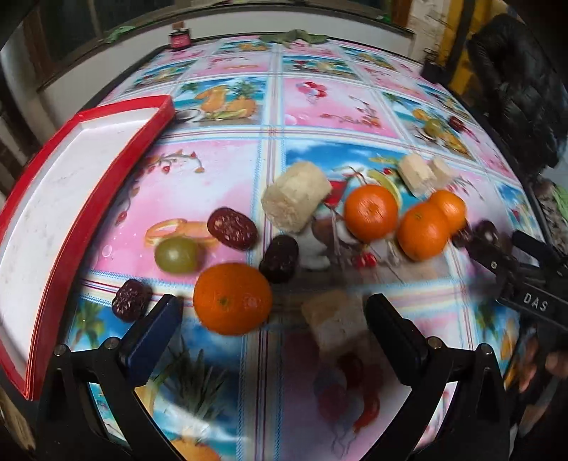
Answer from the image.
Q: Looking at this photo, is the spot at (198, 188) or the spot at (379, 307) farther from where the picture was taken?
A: The spot at (198, 188)
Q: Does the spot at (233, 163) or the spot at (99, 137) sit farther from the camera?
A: The spot at (99, 137)
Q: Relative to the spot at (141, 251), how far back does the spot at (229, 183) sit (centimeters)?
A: 2.8cm
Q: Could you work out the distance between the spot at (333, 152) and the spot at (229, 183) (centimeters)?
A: 9.1cm
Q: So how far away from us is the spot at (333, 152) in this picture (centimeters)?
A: 17.2cm
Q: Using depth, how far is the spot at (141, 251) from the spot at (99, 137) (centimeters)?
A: 19.6cm
